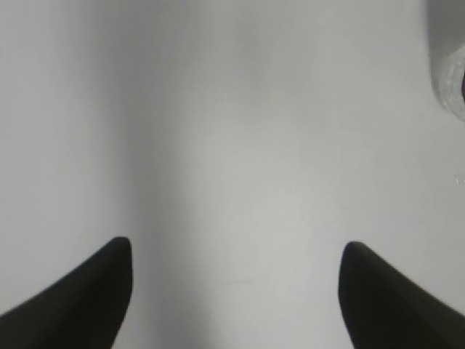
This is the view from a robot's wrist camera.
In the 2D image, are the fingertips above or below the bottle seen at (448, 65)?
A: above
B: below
B
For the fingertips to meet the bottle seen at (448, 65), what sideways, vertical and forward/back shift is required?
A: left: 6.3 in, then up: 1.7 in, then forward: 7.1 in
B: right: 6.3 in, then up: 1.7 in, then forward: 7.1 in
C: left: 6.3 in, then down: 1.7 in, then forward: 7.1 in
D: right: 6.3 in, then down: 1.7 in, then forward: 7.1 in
B
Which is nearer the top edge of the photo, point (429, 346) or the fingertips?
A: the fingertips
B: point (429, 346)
A
